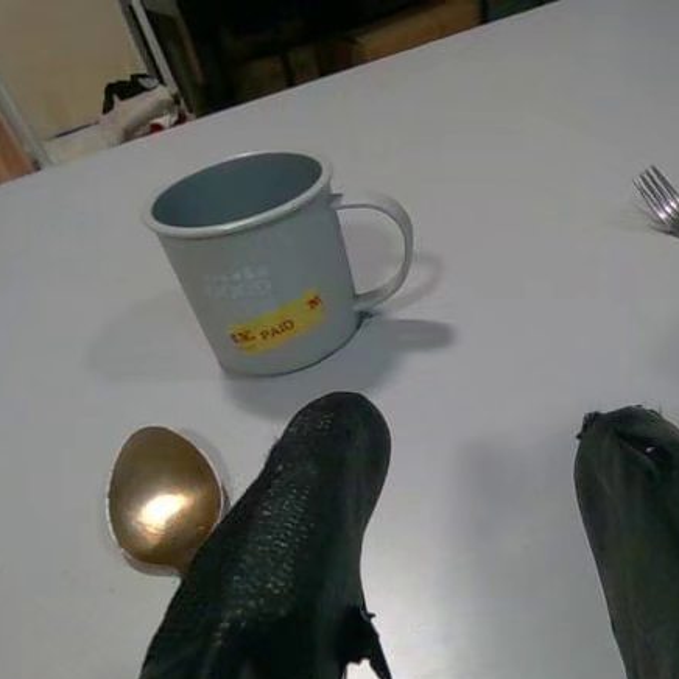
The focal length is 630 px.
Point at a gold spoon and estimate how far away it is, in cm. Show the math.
Pixel: (164, 496)
Endpoints: (123, 551), (196, 447)
Apparent size = sqrt((196 - 123)**2 + (551 - 447)**2) = 127 px
Real size ~ 4.5 cm
Depth = focal length * real size / apparent size = 630 * 4.5 / 127 = 22.3 cm
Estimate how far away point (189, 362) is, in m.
0.304
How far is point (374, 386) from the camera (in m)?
0.272
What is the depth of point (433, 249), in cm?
35.0
